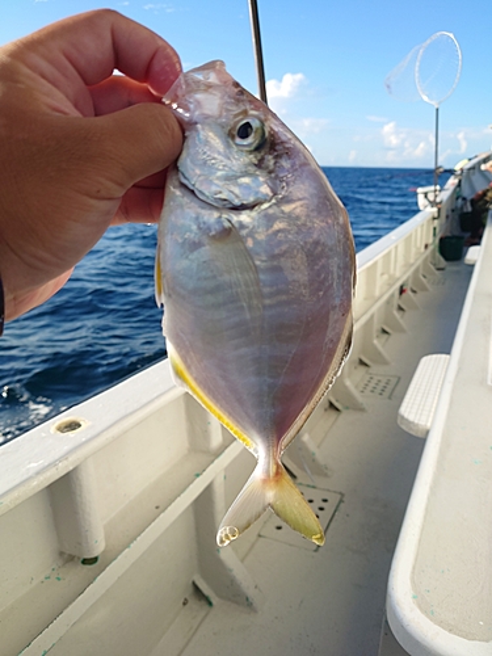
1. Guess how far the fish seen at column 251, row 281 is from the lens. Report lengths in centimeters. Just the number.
27.8
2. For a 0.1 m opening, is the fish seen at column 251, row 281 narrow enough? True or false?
true
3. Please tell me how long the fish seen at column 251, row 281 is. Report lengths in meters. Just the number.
0.175
